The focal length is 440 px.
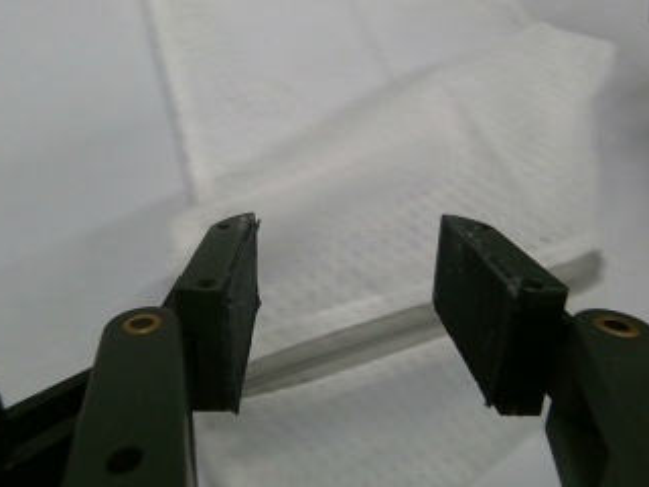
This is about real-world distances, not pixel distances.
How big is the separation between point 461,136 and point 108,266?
211mm

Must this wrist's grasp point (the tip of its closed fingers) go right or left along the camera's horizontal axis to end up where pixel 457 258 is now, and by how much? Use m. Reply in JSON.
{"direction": "right", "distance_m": 0.024}

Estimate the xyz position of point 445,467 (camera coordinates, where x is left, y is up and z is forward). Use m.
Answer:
(-0.050, -0.093, 0.184)

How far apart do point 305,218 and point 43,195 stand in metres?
0.116

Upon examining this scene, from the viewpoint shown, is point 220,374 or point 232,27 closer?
point 220,374

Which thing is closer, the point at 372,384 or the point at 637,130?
the point at 372,384

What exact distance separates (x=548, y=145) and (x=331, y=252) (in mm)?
180

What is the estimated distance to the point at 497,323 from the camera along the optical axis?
81mm

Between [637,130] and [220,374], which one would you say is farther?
[637,130]

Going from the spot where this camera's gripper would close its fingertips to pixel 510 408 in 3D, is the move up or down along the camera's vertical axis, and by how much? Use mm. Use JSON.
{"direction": "down", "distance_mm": 28}

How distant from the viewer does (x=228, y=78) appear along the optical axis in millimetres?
241

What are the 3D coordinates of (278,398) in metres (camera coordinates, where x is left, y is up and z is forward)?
(0.019, -0.063, 0.178)

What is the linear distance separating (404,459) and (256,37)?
238 millimetres

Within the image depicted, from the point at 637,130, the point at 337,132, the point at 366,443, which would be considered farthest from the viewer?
the point at 637,130

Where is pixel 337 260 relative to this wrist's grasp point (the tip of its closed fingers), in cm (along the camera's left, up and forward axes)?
(-0.1, -0.6, 9.7)

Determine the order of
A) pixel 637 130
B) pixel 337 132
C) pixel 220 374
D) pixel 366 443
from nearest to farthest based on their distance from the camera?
pixel 220 374 < pixel 366 443 < pixel 337 132 < pixel 637 130

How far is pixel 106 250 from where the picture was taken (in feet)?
0.590

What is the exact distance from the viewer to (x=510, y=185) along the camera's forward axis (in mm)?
268

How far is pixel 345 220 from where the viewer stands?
0.222 metres

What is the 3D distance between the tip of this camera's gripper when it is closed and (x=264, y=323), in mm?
88

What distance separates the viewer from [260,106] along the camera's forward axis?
0.781ft

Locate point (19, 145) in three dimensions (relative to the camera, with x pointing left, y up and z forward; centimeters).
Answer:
(13.7, 4.4, 18.9)

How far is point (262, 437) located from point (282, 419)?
1.0 centimetres

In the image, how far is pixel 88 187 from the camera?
19.0 cm

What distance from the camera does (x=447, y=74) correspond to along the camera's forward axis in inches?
11.64

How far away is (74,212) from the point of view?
0.183 meters

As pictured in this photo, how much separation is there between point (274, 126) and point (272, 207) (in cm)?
5.0
